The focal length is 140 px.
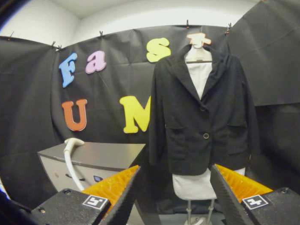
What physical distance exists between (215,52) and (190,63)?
136 mm

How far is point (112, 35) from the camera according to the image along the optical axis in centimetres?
105.4

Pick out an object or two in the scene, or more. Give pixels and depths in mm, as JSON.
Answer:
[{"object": "white mannequin torso", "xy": [194, 186], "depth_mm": 478}, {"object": "grey cabinet", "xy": [96, 159], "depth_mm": 506}, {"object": "black jacket", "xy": [202, 116], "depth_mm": 499}]

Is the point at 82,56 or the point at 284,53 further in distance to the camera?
the point at 82,56

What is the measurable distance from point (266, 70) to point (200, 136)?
53.0 centimetres

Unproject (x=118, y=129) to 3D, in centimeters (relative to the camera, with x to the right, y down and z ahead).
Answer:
(-25.0, 15.5, 106.3)

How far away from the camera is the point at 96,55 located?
1.09 m

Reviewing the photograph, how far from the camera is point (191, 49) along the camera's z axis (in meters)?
0.57

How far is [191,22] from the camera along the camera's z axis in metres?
0.96

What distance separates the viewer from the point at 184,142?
51.8cm

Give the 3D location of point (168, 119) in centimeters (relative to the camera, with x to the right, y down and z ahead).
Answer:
(7.6, 3.2, 55.7)

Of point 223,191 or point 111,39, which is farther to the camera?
point 111,39

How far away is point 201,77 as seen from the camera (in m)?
0.53

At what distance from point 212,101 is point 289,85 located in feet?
1.27

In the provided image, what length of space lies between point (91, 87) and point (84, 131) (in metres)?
0.44

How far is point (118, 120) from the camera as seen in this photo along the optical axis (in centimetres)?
105.7

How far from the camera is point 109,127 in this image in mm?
1079

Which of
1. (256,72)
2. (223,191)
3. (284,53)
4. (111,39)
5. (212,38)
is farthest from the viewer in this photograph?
(111,39)
